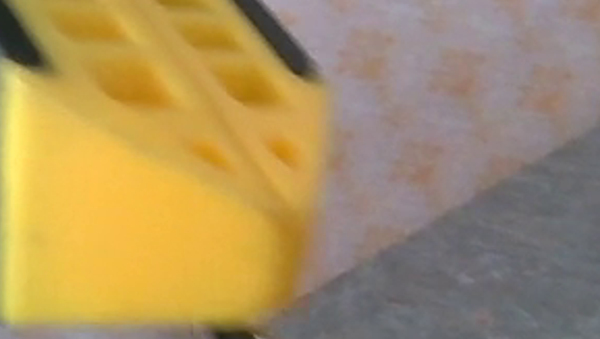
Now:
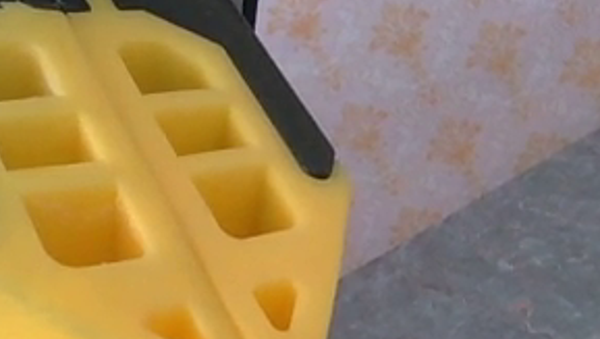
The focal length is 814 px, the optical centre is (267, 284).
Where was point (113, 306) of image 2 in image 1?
moved
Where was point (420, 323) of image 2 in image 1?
[385, 335]
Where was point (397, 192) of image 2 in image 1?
[362, 211]
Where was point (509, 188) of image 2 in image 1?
[470, 206]
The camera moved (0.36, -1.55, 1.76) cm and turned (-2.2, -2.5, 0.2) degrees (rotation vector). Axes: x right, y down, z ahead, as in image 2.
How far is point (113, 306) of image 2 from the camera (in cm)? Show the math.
In image 1: it moved, so can't triangulate
Depth ≈ 7.7 cm
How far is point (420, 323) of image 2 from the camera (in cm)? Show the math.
In image 1: (385, 335)
Lens distortion: small
Corrected for the turn = (385, 335) rotated by (2.2, 2.5, -0.2) degrees = (421, 303)
Disparity in y = 303 - 323 = -20 px
Pixels from centre = 303 - 284 = 19 px
Depth = (focal length · move down - pixels from centre · move ahead) / disparity = (814 · (-1.55) - 19 · 1.76) / (-20) = (-1261.7 - 33.44) / (-20) = -1295.14 / (-20) = 64.8 cm
